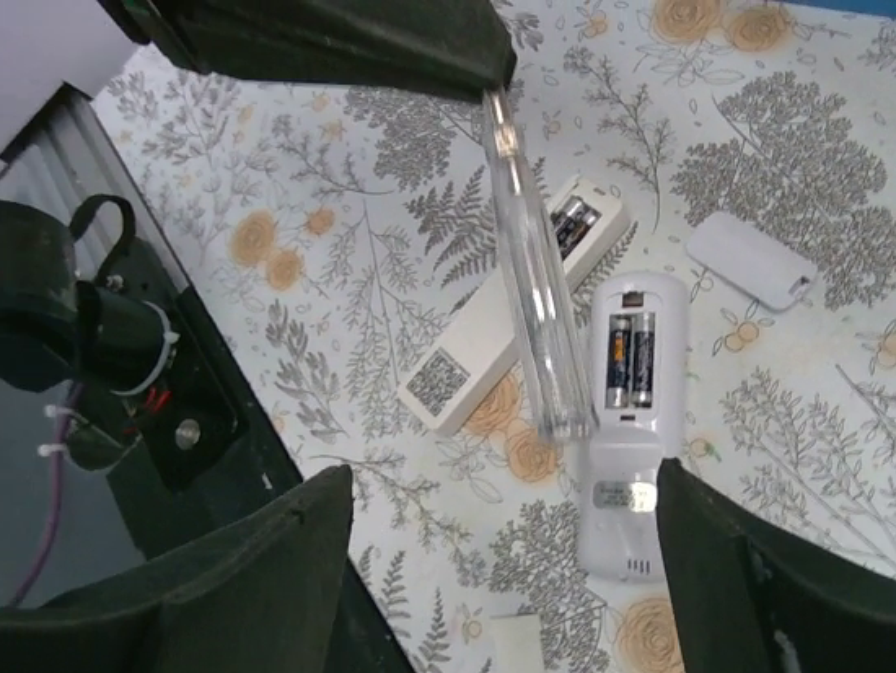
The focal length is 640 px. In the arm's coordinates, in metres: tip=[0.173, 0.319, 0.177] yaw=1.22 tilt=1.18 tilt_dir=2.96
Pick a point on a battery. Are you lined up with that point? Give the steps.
Battery: pixel (618, 362)
Spot straight below the gripper: (636, 525)
Offset right in the image ≈ -0.004 m
Offset up in the image ≈ 0.074 m
Image right, in the arm's axes = (cos(yaw), sin(yaw)) = (cos(1.22), sin(1.22)) = (0.344, 0.939)
Image up, in the arm's axes = (-sin(yaw), cos(yaw)) = (-0.939, 0.344)
Move = offset right * image right + offset up * image up = -0.004 * (0.344, 0.939) + 0.074 * (-0.939, 0.344) = (-0.071, 0.022) m
Target = tip + move = (0.173, 0.319) + (-0.071, 0.022) = (0.102, 0.341) m
Length of the move = sqrt((-0.071)^2 + 0.022^2) = 0.074 m
Lined up (within 0.02 m)? 0.074 >= 0.02, so no
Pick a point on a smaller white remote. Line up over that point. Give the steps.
Smaller white remote: pixel (639, 310)
Spot straight below the gripper: (636, 525)
Offset right in the image ≈ 0.008 m
Offset up in the image ≈ 0.099 m
Image right, in the arm's axes = (cos(yaw), sin(yaw)) = (cos(1.22), sin(1.22)) = (0.344, 0.939)
Image up, in the arm's axes = (-sin(yaw), cos(yaw)) = (-0.939, 0.344)
Move = offset right * image right + offset up * image up = 0.008 * (0.344, 0.939) + 0.099 * (-0.939, 0.344) = (-0.090, 0.042) m
Target = tip + move = (0.173, 0.319) + (-0.090, 0.042) = (0.083, 0.361) m
Length of the move = sqrt((-0.090)^2 + 0.042^2) = 0.099 m
Lined up before the move (within 0.02 m)? 0.099 >= 0.02, so no
